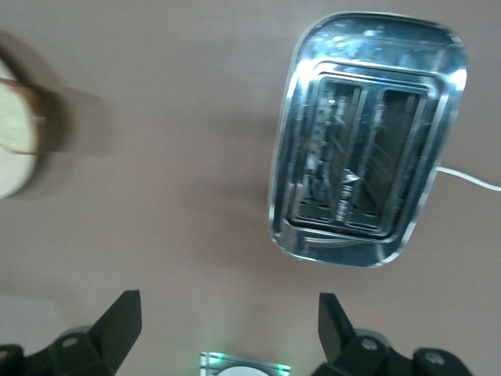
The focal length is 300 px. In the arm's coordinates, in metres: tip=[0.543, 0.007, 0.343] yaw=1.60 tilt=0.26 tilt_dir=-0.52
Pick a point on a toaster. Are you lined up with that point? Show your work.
Toaster: pixel (368, 141)
Going straight down, the gripper lands at: (272, 155)
Gap right in the picture ≈ 0.102 m
Gap up in the picture ≈ 0.057 m
Picture right, in the arm's axes = (cos(yaw), sin(yaw)) = (cos(1.60), sin(1.60)) = (-0.029, 1.000)
Picture up, in the arm's axes = (-sin(yaw), cos(yaw)) = (-1.000, -0.029)
Move = gap right × picture right + gap up × picture up = 0.102 × (-0.029, 1.000) + 0.057 × (-1.000, -0.029) = (-0.060, 0.100) m
Goal = tip + move = (0.543, 0.007) + (-0.060, 0.100) = (0.483, 0.107) m
Distance to move = √((-0.060)² + 0.100²) = 0.117 m
Lined up (within 0.02 m)? 0.117 ≥ 0.02, so no
